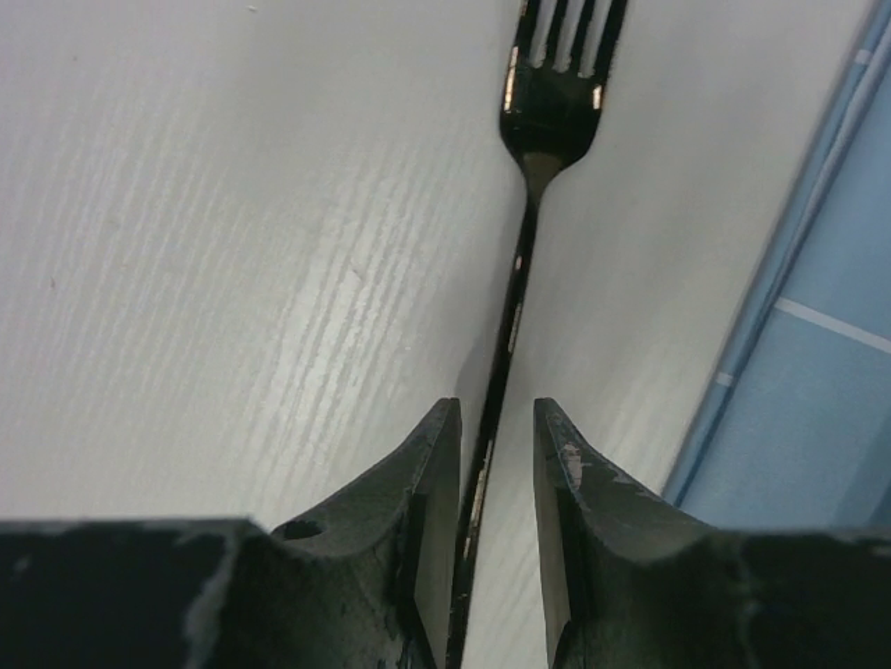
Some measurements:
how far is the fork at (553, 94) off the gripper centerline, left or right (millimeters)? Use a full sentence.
Relative to the jaws, the side-to-side position of the fork at (553, 94) is 14 mm right.
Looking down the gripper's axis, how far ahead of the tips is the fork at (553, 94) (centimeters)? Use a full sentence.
Along the gripper's pointing direction, the fork at (553, 94) lies ahead of the fingertips by 5.1 cm.
